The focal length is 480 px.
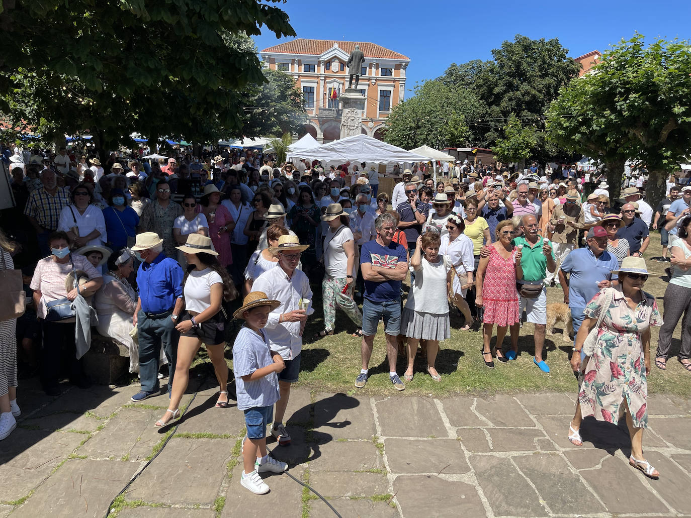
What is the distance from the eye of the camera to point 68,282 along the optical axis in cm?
461

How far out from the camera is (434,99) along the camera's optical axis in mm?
35156

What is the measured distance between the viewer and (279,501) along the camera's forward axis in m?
3.36

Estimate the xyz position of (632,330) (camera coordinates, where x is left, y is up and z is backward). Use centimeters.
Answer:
(-227, -56, -378)

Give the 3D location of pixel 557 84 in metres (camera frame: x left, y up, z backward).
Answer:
(-15.63, 12.87, -35.19)

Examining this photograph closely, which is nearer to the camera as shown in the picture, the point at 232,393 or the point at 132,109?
the point at 232,393

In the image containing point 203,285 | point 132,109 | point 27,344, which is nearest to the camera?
point 203,285

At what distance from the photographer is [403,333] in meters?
5.19

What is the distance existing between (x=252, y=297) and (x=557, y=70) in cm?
3871

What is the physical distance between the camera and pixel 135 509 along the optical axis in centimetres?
324

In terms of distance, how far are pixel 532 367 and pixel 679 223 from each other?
642 centimetres

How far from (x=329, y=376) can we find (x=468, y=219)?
3.32m

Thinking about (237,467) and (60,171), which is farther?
(60,171)

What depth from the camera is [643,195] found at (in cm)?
1616

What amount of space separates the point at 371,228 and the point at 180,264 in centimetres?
302

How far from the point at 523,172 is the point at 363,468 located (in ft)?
90.8

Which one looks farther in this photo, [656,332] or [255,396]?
[656,332]

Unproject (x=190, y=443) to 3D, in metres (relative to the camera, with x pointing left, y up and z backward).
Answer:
(1.29, -1.54, -3.99)

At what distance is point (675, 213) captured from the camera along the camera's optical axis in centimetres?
1042

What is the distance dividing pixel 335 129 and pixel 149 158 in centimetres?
3729

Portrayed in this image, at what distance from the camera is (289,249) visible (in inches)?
147

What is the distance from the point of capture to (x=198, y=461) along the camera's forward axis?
3752 mm

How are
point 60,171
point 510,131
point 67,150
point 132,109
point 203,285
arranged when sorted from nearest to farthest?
point 203,285
point 132,109
point 60,171
point 67,150
point 510,131
